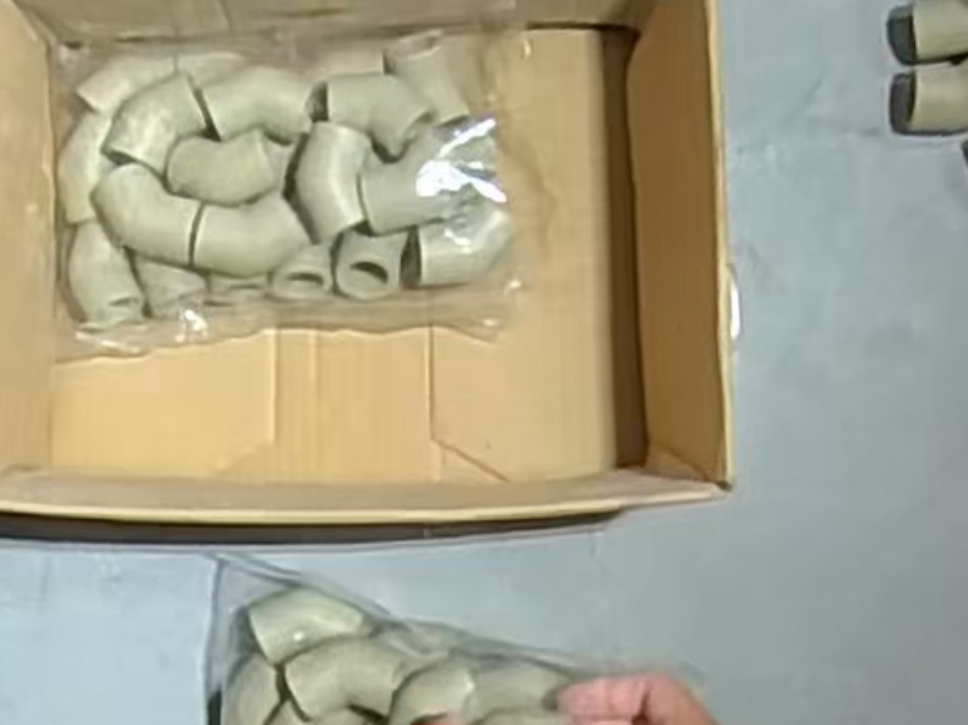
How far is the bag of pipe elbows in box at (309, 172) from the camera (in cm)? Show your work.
Edges: (57, 211), (499, 178)
True span ≈ 20.0 cm
Apparent span = √((499 − 57)² + (211 − 178)²) = 443 px
Focal length ≈ 1370 px
Depth = focal length × true span / apparent span = 1370 × 20.0 / 443 = 61.9 cm
